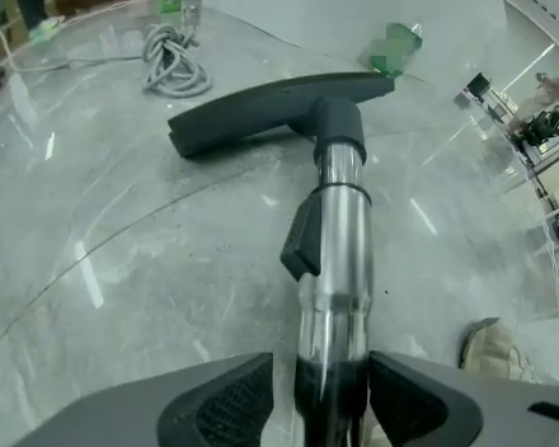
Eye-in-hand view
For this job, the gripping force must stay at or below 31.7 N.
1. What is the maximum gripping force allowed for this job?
The maximum gripping force allowed is 31.7 N.
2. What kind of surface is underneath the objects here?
They are on a smooth, shiny, greyish floor.
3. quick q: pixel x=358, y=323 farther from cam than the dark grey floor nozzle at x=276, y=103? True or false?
False
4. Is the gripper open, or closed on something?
Closed on something
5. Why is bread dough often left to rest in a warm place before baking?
Warmth helps the yeast produce gas, which makes the dough rise.
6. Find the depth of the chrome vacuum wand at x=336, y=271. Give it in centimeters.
9.2 centimeters
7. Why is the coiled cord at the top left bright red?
The coiled cord isn't bright red; it is a pale grey.
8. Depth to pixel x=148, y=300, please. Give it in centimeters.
11.8 centimeters
